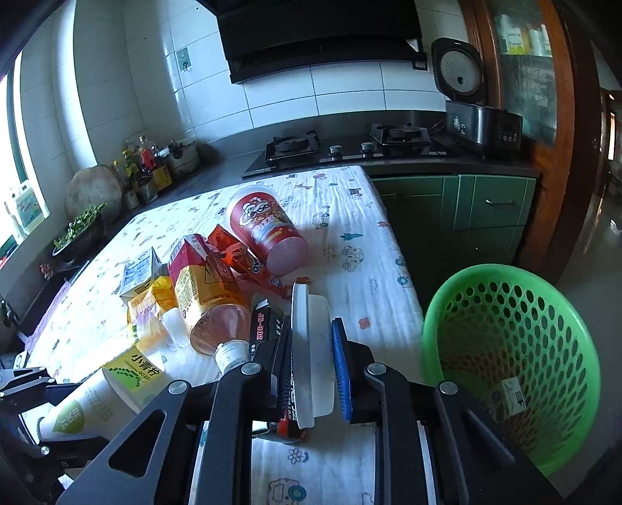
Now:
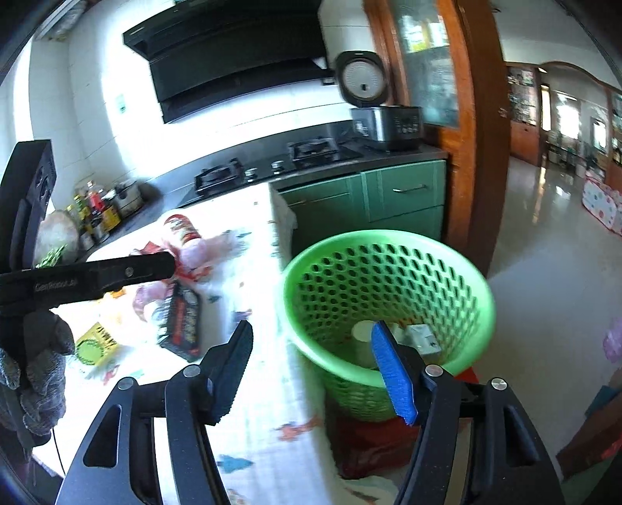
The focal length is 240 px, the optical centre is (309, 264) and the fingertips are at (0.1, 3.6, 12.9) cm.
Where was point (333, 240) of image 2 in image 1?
[470, 272]
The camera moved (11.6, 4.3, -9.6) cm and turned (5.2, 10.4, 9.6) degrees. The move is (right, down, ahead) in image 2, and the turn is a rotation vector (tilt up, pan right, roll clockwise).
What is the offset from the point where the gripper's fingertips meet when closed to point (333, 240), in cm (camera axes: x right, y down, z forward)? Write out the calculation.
In image 1: (470, 272)
Lens distortion: too large to triangulate
Depth ≈ 37.5 cm
Right of the camera = (x - centre x) × depth / focal length = (333 - 309) × 37.5 / 240 = 3.8 cm
Down from the camera = (y - centre y) × depth / focal length = (240 - 264) × 37.5 / 240 = -3.8 cm
Offset = (right, down, depth) - fingertips = (3.8, -3.8, 37.5) - (0.1, 3.6, 12.9) = (3.7, -7.4, 24.6) cm
Between the fingers? no
